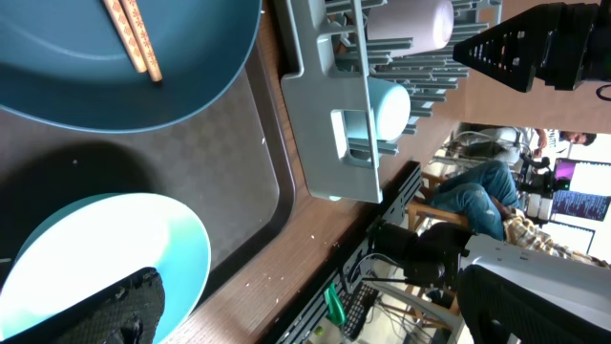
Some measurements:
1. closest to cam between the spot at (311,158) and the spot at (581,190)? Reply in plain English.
The spot at (311,158) is closer.
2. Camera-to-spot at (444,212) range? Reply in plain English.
184.0 centimeters.
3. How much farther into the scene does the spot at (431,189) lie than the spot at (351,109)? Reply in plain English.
Depth difference is 183.0 centimeters.
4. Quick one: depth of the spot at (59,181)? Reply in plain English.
19.8 centimeters, roughly.
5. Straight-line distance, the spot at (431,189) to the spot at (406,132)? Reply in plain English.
Roughly 187.7 centimeters in a straight line.
